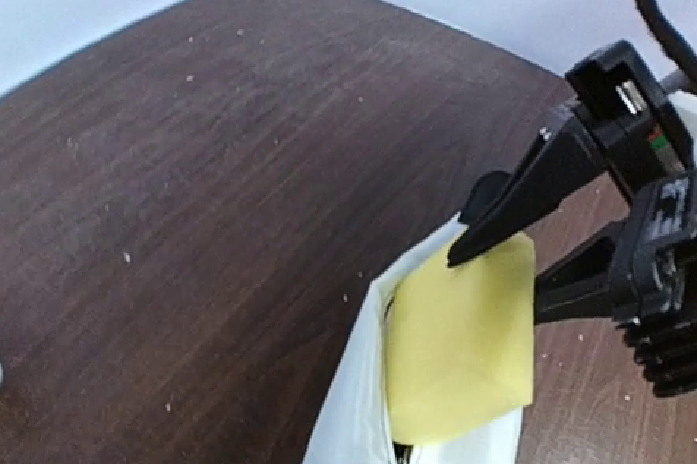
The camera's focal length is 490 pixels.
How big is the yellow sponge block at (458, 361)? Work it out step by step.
Actual span: about 6.7 cm
Edges: (457, 436), (460, 266)
Apparent span = sqrt((460 - 457)^2 + (436 - 266)^2) = 170 px
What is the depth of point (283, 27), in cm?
52.4
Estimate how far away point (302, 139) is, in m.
0.40
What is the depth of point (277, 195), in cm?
35.7
